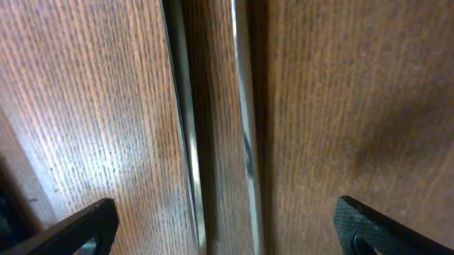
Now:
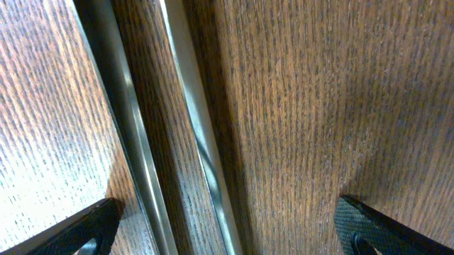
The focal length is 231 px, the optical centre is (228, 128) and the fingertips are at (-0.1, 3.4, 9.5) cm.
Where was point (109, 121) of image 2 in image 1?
[162, 90]
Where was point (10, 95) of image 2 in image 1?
[84, 61]
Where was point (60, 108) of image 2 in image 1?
[123, 75]
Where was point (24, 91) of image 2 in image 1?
[96, 58]
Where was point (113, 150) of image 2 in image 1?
[162, 115]
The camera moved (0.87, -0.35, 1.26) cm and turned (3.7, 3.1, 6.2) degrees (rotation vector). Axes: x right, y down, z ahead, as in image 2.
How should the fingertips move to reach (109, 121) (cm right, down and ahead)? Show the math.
In image 1: (162, 90)
Lens distortion: small
Without the rotation = (162, 90) rotated by (-3.7, -3.1, -6.2) degrees = (146, 113)
Disparity in x = 146 - 109 = 37 px
Pixels from centre = 146 - 228 = -82 px
Depth = (focal length × move right - pixels from centre × move ahead) / disparity = (231 × 0.87 - (-82) × 1.26) / 37 = (200.97 - (-103.32)) / 37 = 304.29 / 37 = 8.2 cm
Right of the camera = (x - centre x) × depth / focal length = (109 - 228) × 8.2 / 231 = -4.2 cm
Down from the camera = (y - centre y) × depth / focal length = (121 - 128) × 8.2 / 231 = -0.2 cm
From the fingertips = (right, down, depth) - fingertips = (-4.2, -0.2, 8.2) - (-0.1, 3.4, 9.5) = (-4.1, -3.6, -1.3) cm
Between the fingers? no
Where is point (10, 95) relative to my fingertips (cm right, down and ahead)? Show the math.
In image 1: (84, 61)
Lens distortion: small
Without the rotation = (84, 61) rotated by (-3.7, -3.1, -6.2) degrees = (62, 92)
Disparity in x = 62 - 10 = 52 px
Pixels from centre = 62 - 228 = -166 px
Depth = (focal length × move right - pixels from centre × move ahead) / disparity = (231 × 0.87 - (-166) × 1.26) / 52 = (200.97 - (-209.16)) / 52 = 410.13 / 52 = 7.9 cm
Right of the camera = (x - centre x) × depth / focal length = (10 - 228) × 7.9 / 231 = -7.5 cm
Down from the camera = (y - centre y) × depth / focal length = (95 - 128) × 7.9 / 231 = -1.1 cm
From the fingertips = (right, down, depth) - fingertips = (-7.5, -1.1, 7.9) - (-0.1, 3.4, 9.5) = (-7.4, -4.5, -1.6) cm
Between the fingers? no
